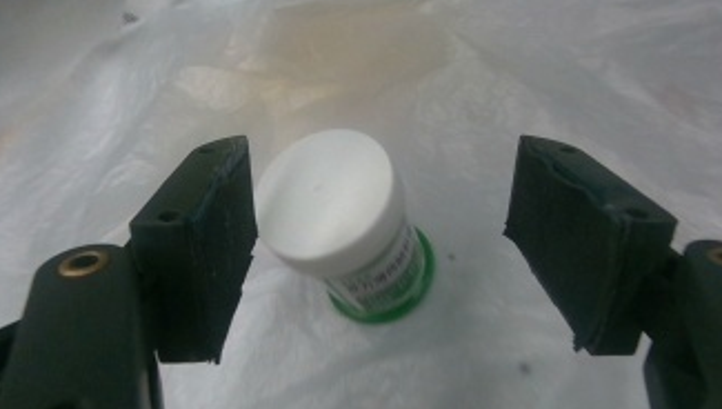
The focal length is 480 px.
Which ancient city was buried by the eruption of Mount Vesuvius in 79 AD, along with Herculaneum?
The city of Pompeii was buried by the eruption.

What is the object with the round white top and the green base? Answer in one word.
Bottle

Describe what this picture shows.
A small white and green container stands on a whitish plastic sheet between two dark gripper jaws.

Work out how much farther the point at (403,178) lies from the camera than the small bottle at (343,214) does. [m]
0.067m.

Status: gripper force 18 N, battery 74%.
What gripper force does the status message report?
18 N

